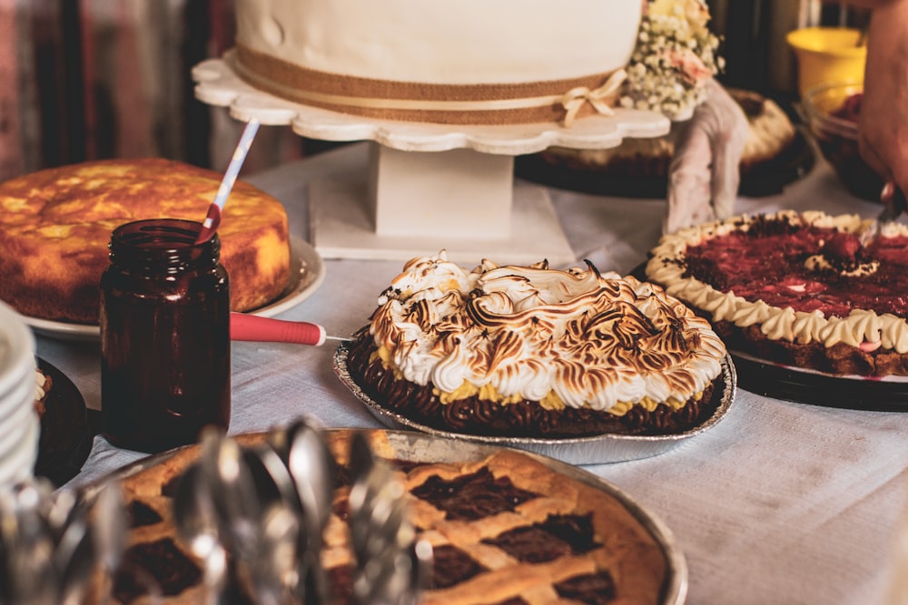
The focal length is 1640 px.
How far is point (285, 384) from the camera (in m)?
1.041
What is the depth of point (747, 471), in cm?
96.5
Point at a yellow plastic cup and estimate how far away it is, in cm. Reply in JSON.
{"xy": [827, 55], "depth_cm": 150.6}
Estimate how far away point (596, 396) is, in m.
0.943
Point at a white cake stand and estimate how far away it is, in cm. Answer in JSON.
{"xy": [429, 176], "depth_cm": 125.4}
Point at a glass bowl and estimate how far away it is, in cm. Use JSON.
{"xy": [840, 134], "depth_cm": 137.7}
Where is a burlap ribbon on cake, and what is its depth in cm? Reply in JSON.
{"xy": [431, 94], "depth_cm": 118.5}
